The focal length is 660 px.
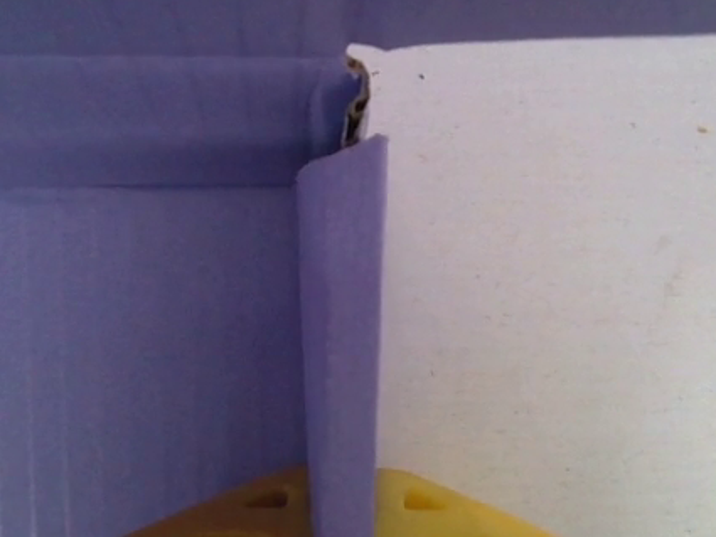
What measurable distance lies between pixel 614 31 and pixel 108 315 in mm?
87

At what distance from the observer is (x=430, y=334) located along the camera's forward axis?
0.324ft

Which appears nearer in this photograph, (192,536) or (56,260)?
(192,536)

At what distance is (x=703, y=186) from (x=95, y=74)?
0.306 ft

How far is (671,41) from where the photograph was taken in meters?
0.102

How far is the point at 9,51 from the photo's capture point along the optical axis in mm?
91

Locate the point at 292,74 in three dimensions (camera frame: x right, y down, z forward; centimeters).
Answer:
(-1.0, -2.8, 9.5)

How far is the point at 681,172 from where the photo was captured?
103mm

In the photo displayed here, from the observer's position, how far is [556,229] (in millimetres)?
101

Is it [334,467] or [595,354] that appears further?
[595,354]

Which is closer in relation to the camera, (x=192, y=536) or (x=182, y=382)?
(x=192, y=536)

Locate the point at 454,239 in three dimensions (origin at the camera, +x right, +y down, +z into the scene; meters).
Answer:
(0.014, -0.004, 0.099)

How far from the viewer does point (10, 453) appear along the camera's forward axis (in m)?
0.094

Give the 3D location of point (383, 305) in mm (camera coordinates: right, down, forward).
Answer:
(4, 5, 98)

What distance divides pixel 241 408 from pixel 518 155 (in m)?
0.056

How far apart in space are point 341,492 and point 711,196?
0.077 metres

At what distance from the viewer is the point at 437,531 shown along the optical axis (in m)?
0.073

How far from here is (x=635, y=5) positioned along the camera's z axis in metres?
0.101

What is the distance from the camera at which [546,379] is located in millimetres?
101

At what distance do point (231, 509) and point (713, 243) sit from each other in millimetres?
82

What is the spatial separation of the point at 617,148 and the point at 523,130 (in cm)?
1.5
